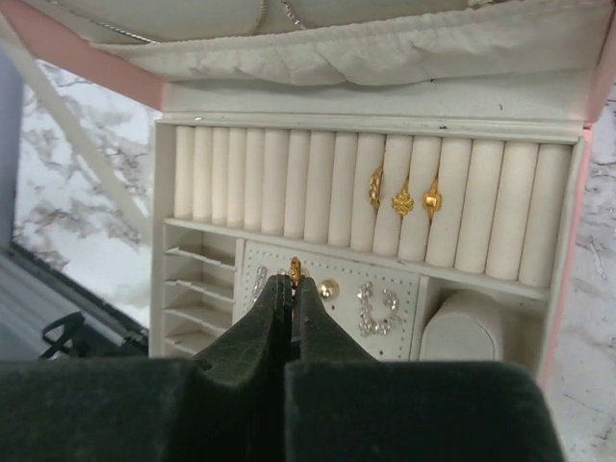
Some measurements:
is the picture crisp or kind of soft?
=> it's a bit soft, with the left edge looking especially blurry.
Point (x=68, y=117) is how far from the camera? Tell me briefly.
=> Estimated at 20.6 cm.
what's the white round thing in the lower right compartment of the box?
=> it's a white, padded-looking cylinder sitting in the compartment.
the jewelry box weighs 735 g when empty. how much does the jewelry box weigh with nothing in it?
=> it weighs 735 g when empty.
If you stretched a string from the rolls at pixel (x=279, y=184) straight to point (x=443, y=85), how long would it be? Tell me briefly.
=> Roughly 10.0 cm in a straight line.
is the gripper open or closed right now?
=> closed or nearly closed
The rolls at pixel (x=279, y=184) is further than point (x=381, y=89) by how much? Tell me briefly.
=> by 4.7 cm
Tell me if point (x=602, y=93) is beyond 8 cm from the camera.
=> Yes.
